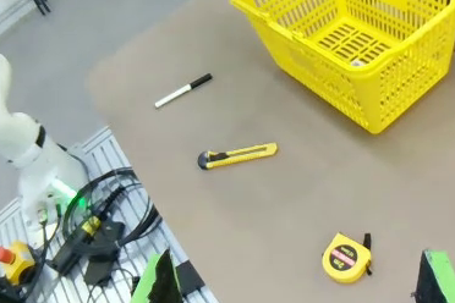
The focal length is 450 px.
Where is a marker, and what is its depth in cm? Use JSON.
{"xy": [184, 91], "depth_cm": 91.0}
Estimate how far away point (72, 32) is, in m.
3.171
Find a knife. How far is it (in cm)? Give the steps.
Pixel: (237, 155)
Endpoints: (198, 162), (277, 146)
Size in pixels = √((277 − 198)² + (162 − 146)²) = 81 px
Physical size ≈ 14.4 cm
Distance = focal length × physical size / size in pixels = 450 × 14.4 / 81 = 80.0 cm
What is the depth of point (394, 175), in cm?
66.3
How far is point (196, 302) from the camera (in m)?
0.761
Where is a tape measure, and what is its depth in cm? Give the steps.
Pixel: (346, 257)
Endpoints: (324, 251), (367, 271)
Size in pixels = √((367 − 324)² + (271 − 251)²) = 47 px
Physical size ≈ 6.5 cm
Distance = focal length × physical size / size in pixels = 450 × 6.5 / 47 = 62.2 cm
